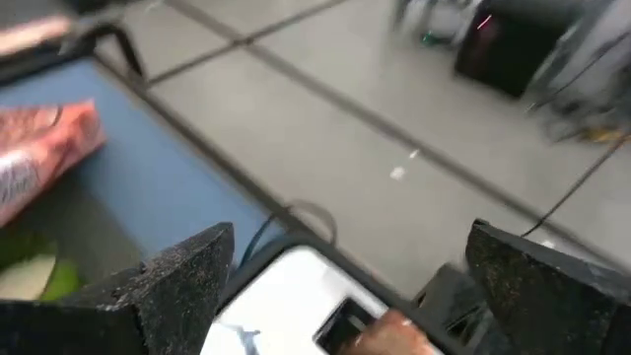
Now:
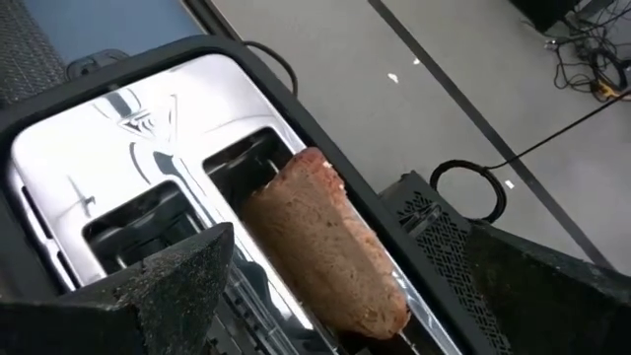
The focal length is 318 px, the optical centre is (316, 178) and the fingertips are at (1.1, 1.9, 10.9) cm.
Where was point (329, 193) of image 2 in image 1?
[413, 344]
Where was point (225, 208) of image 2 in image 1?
out of view
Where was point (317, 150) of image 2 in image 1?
[397, 312]
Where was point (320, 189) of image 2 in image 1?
[406, 342]
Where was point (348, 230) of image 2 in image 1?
out of view
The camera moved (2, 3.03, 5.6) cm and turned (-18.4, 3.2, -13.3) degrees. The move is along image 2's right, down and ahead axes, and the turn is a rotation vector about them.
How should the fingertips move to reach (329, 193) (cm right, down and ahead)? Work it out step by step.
Same point in image 1: (413, 344)
Lens distortion: small
With the camera's turn undone = (413, 344) rotated by (18.4, -3.2, 13.3) degrees = (360, 242)
Disparity in y = 242 - 193 = 49 px
Pixels from centre = 242 - 178 = 64 px
Depth = (focal length × move down - pixels from centre × move ahead) / disparity = (318 × 3.03 - 64 × 5.6) / 49 = (963.54 - 358.4) / 49 = 605.14 / 49 = 12.3 cm
Right of the camera = (x - centre x) × depth / focal length = (329 - 316) × 12.3 / 318 = 0.5 cm
Down from the camera = (y - centre y) × depth / focal length = (193 - 178) × 12.3 / 318 = 0.6 cm
Offset = (right, down, depth) - fingertips = (0.5, 0.6, 12.3) - (1.1, 1.9, 10.9) = (-0.6, -1.3, 1.4) cm
Between the fingers? no
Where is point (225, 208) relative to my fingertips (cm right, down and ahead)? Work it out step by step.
Same point in image 1: out of view, so can't triangulate
Estimated depth ≈ 11.9 cm
Right of the camera = (x - centre x) × depth / focal length = (225 - 316) × 11.9 / 318 = -3.4 cm
Down from the camera = (y - centre y) × depth / focal length = (208 - 178) × 11.9 / 318 = 1.1 cm
Offset = (right, down, depth) - fingertips = (-3.4, 1.1, 11.9) - (1.1, 1.9, 10.9) = (-4.5, -0.8, 1.0) cm
Between the fingers? maybe
